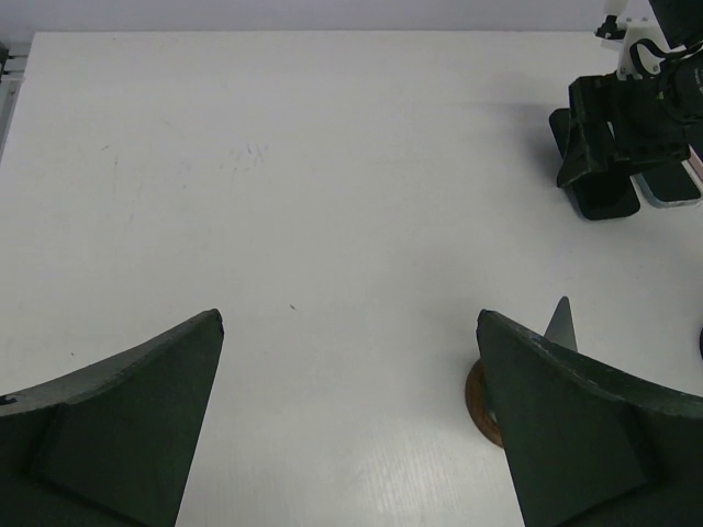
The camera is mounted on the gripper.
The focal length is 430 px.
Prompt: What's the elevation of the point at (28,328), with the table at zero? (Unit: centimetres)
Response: Its height is 0.0 cm.

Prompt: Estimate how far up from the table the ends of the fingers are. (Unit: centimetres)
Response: I'd estimate 25.1 cm.

